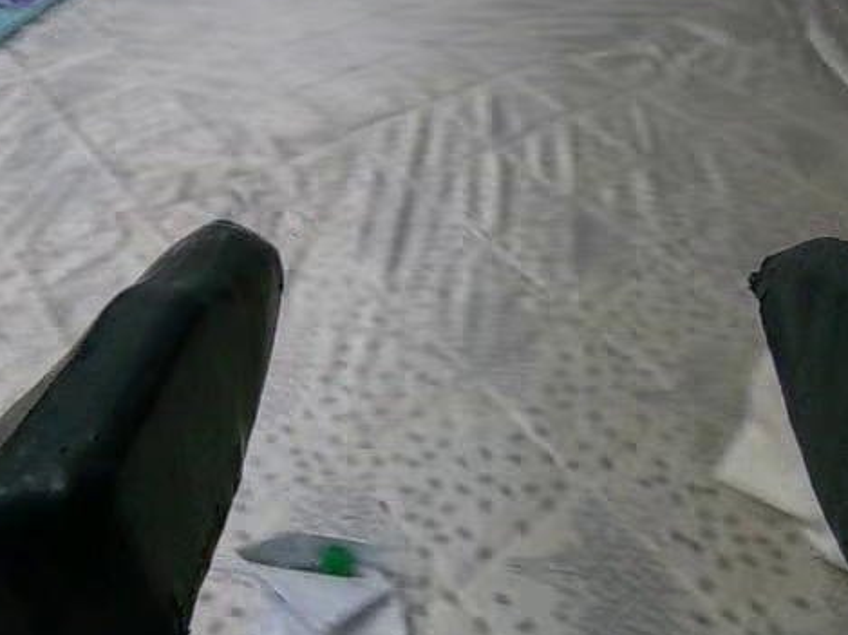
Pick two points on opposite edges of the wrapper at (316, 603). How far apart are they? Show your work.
Physical size ≈ 8.5 cm
Endpoints: (246, 603), (405, 603)
Size in the image = 405 - 246 = 159 px
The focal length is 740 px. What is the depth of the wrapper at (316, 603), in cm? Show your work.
Distance from the camera = focal length · physical size / size in the image = 740 · 8.5 / 159 = 39.6 cm
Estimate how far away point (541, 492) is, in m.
0.44
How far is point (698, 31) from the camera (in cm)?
88.6
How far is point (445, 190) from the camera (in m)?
0.65
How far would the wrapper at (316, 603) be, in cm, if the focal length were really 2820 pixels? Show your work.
Distance from the camera = focal length · physical size / size in the image = 2820 · 8.5 / 159 = 150.8 cm
